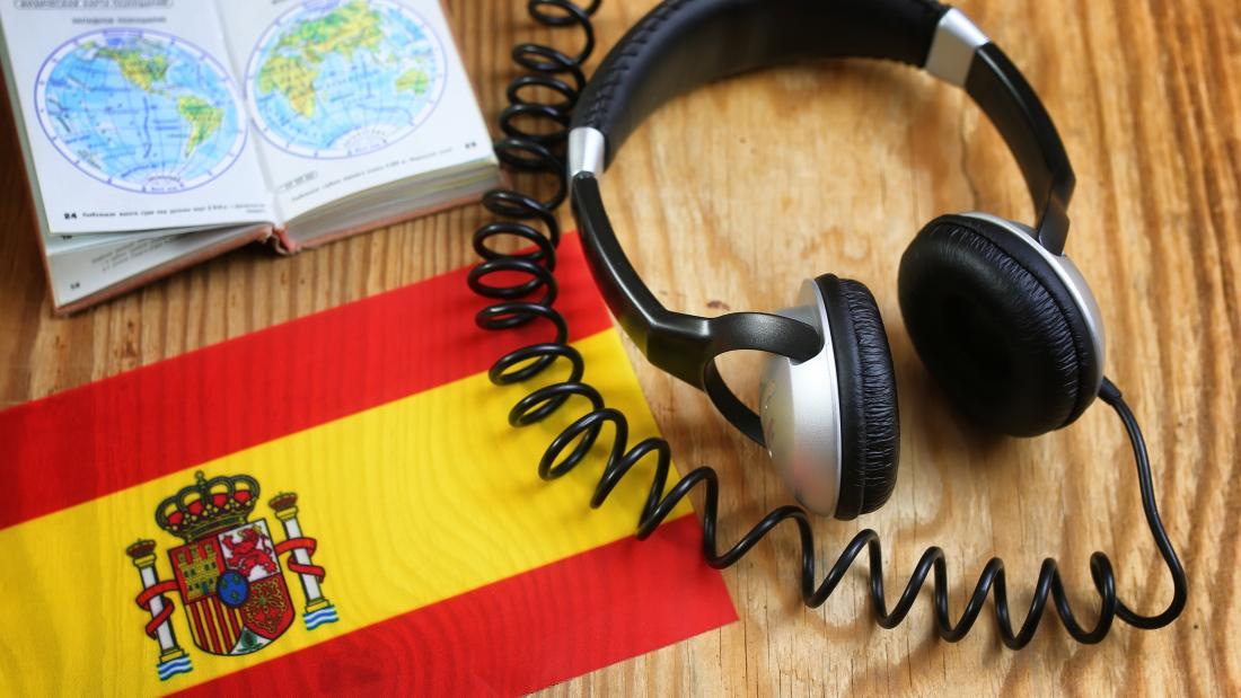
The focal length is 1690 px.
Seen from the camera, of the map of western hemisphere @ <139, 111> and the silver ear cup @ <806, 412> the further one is the map of western hemisphere.
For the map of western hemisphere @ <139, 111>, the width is eight centimetres.
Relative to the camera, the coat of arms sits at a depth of sixty centimetres.
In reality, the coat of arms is seven centimetres wide.
